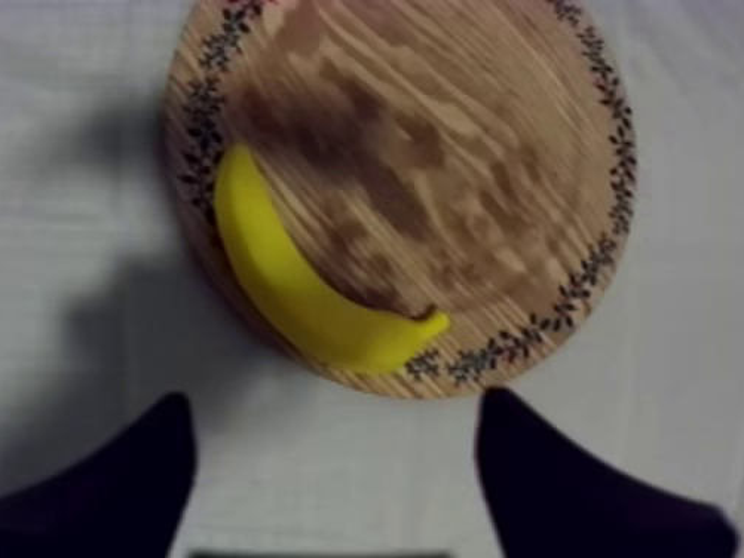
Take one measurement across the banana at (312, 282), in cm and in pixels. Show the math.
Actual size: about 12.2 cm
Edges: (213, 199), (405, 360)
Apparent size = sqrt((405 - 213)^2 + (360 - 199)^2) = 251 px
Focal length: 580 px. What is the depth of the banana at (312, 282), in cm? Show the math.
Depth = focal length * actual size / apparent size = 580 * 12.2 / 251 = 28.2 cm
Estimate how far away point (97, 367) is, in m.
0.272
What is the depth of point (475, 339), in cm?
32.9
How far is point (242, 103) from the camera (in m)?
0.282
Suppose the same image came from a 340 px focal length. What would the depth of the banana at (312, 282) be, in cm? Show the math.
Depth = focal length * actual size / apparent size = 340 * 12.2 / 251 = 16.5 cm
